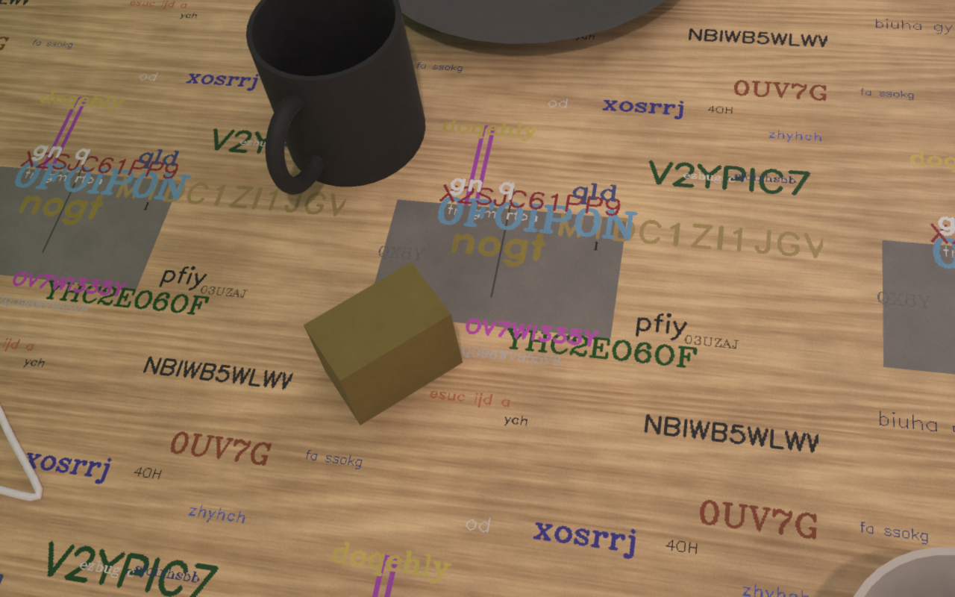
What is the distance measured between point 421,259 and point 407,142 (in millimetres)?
75

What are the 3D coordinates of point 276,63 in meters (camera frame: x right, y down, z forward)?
(-0.116, -0.136, 0.627)

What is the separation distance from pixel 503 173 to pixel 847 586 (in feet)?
0.952

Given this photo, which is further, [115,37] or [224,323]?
[115,37]

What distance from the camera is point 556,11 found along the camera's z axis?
0.685m

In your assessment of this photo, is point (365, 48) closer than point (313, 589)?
No

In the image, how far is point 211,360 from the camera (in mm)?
584

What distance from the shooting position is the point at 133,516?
0.540 metres

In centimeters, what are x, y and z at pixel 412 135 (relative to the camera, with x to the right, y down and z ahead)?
(-3.8, -9.5, 63.3)

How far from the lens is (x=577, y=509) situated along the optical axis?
517 millimetres

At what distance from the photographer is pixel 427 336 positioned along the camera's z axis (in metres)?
0.528

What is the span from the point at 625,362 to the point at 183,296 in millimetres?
248

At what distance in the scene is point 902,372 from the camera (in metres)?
0.537

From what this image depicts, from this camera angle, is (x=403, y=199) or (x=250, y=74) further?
(x=250, y=74)

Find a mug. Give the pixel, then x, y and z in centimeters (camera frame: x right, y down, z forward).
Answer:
(342,107), at (-7.2, -10.2, 58.1)

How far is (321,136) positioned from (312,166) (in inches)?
0.84

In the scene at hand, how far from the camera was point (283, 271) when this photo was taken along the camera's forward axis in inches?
24.03

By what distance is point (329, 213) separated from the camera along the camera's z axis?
62.9 cm
